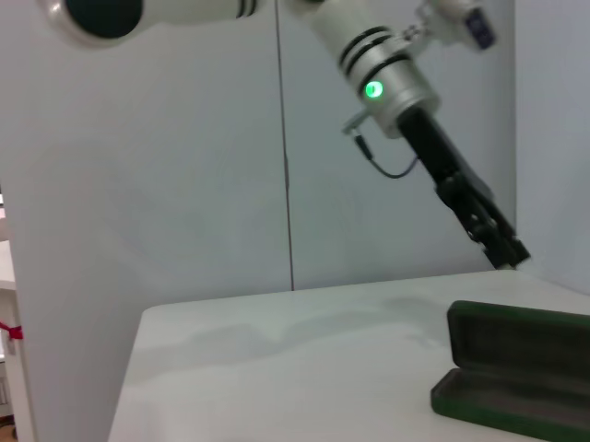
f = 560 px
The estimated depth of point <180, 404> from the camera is 545 mm.
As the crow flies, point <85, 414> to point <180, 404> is 413 mm.
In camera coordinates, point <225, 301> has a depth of 857 mm.
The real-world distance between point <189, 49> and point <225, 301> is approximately 377 mm.
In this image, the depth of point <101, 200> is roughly 819 mm.
